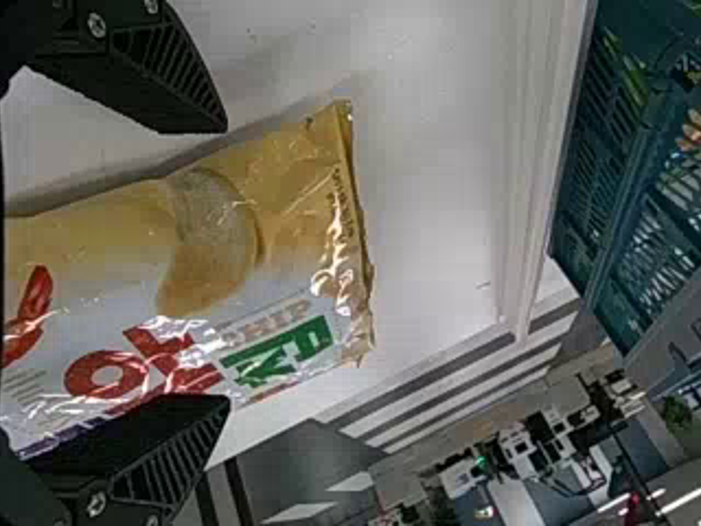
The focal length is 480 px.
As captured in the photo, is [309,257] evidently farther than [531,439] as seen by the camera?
No

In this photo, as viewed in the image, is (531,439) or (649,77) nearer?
(649,77)

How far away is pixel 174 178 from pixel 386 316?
27.3cm

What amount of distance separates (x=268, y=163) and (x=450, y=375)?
3.942 m

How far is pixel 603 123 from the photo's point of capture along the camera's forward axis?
24.1 centimetres

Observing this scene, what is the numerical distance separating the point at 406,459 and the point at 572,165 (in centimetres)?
664.2

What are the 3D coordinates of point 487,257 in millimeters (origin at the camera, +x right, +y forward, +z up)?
(120, 407, 5)

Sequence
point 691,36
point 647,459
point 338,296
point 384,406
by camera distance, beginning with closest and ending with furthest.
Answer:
point 691,36, point 338,296, point 384,406, point 647,459

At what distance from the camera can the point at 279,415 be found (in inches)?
21.04

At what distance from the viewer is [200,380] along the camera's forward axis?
231mm

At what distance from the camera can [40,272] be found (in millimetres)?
182

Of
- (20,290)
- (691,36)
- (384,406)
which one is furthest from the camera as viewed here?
(384,406)

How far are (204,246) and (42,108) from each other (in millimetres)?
70

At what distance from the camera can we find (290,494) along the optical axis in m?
5.475

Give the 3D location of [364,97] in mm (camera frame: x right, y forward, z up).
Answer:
(7, 219, 76)

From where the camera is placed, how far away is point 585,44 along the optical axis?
0.644 ft

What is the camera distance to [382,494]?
6110 millimetres

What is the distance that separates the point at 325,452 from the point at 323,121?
460.0 centimetres

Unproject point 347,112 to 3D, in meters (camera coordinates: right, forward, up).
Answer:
(-0.001, 0.194, 0.061)

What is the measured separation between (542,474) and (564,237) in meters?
10.077

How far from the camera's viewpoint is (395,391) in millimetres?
3664

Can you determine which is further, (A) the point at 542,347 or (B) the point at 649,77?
(A) the point at 542,347

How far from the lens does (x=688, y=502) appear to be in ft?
25.979
